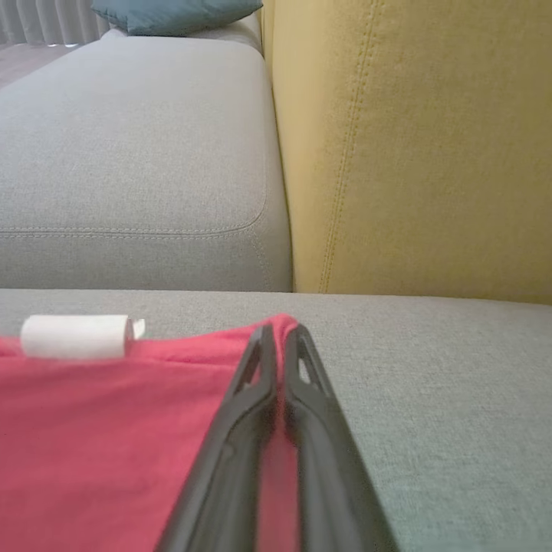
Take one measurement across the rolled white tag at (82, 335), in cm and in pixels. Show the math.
Physical size ≈ 2.4 cm
Opposite edges: (82, 315), (82, 359)
Size in the image = 359 − 315 = 44 px
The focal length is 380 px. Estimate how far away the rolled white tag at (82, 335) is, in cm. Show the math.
Depth = focal length × physical size / size in the image = 380 × 2.4 / 44 = 20.7 cm
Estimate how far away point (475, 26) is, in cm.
23.4
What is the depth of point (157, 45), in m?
1.018
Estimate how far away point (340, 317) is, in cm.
27.5
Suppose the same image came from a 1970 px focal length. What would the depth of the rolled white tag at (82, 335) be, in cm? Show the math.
Depth = focal length × physical size / size in the image = 1970 × 2.4 / 44 = 107.5 cm
